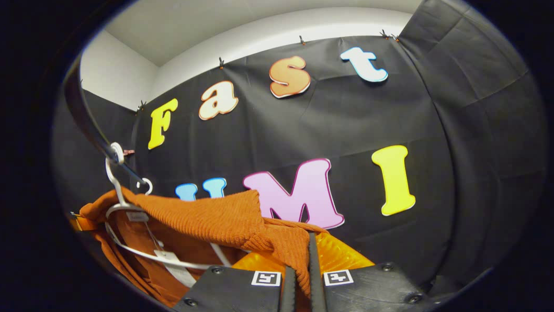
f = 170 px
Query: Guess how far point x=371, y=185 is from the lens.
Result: 0.534 m
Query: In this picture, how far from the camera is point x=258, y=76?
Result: 0.765 m
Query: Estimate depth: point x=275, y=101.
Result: 0.713 m
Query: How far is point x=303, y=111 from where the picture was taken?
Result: 0.673 m
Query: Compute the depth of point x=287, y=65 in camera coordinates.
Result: 0.737 m
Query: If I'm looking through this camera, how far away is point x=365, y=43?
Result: 0.668 m
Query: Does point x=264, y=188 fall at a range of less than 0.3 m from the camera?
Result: no
